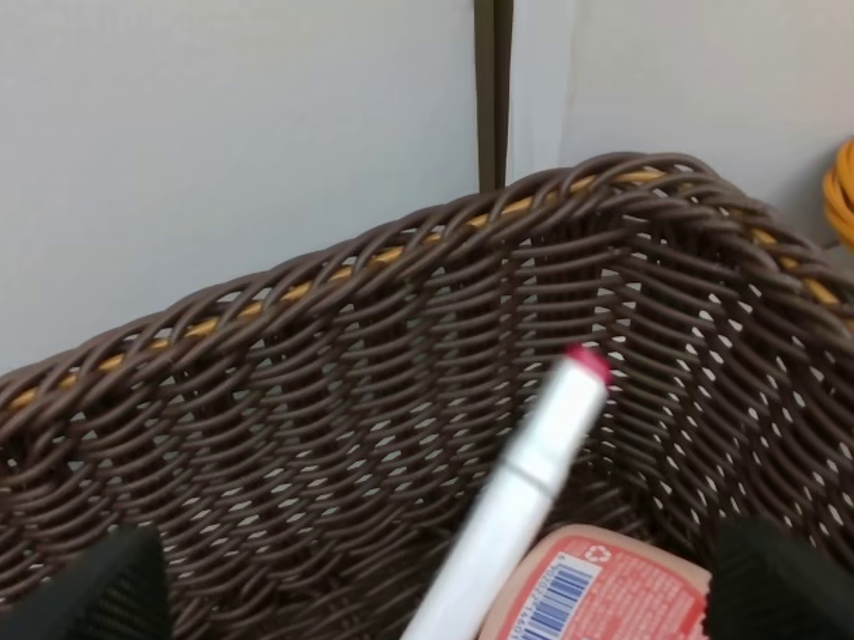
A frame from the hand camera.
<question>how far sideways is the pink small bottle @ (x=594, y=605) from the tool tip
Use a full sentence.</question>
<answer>For the fingers to line up with the pink small bottle @ (x=594, y=605), the hand should shift 3.9 centimetres right.</answer>
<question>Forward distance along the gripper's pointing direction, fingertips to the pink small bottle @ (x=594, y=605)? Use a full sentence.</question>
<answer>The approach depth from the fingertips to the pink small bottle @ (x=594, y=605) is about 5.6 centimetres.</answer>
